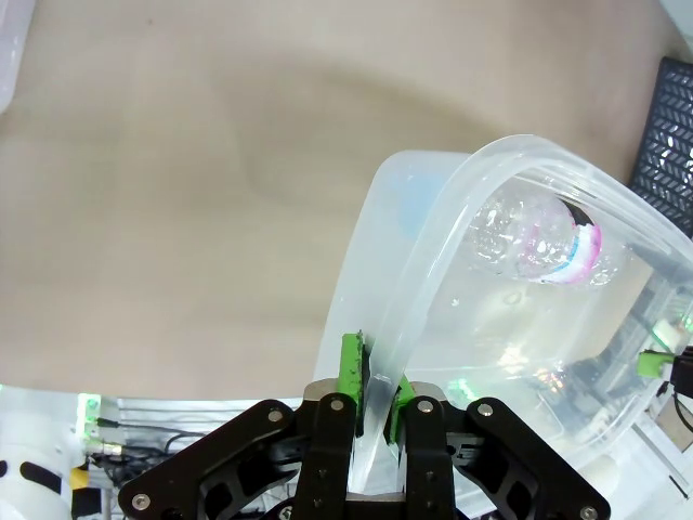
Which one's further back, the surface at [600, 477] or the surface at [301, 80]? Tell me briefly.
the surface at [600, 477]
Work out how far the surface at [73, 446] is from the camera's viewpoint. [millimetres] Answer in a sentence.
The camera is 389 mm from the surface at [73, 446].
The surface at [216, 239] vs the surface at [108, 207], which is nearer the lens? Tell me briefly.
The surface at [108, 207].
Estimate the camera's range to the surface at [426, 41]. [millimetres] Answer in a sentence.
It's roughly 263 mm from the lens.
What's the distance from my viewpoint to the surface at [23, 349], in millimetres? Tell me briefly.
About 271 mm from the camera.
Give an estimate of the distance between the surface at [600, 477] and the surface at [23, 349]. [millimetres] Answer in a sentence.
It comes to 849 mm.
